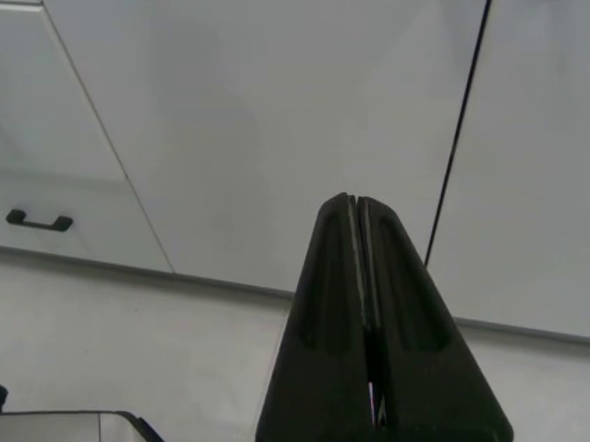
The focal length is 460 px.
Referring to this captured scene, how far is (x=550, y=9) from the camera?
32.5cm

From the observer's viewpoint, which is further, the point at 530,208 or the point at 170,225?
the point at 170,225

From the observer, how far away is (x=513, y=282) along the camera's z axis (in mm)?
587

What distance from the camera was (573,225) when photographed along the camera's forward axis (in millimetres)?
483

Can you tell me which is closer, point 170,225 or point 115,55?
point 115,55

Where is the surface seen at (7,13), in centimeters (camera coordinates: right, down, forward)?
(-27.1, -19.7, 44.1)

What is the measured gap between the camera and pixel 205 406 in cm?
70.6

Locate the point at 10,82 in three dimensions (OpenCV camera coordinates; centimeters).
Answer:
(-30.8, -15.0, 50.6)

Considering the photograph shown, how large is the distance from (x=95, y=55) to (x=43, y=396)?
55.6 centimetres

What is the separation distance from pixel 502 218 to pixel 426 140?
0.464ft

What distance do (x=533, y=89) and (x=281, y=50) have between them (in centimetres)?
22.5

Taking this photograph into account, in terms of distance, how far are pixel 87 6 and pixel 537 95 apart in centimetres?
41.0

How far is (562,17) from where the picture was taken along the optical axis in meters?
0.33

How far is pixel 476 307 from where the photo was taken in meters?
0.65

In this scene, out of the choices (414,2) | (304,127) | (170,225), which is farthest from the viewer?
(170,225)

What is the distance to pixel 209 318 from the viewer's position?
80.6 cm

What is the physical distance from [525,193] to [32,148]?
0.59 meters

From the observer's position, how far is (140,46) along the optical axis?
437mm

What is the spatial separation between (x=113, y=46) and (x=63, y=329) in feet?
1.83

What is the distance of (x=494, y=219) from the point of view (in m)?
0.51

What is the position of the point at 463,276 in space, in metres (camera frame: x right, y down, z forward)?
(0.231, 0.076, 0.601)

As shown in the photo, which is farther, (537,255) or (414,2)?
(537,255)

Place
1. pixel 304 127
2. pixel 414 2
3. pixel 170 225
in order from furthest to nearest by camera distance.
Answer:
pixel 170 225
pixel 304 127
pixel 414 2
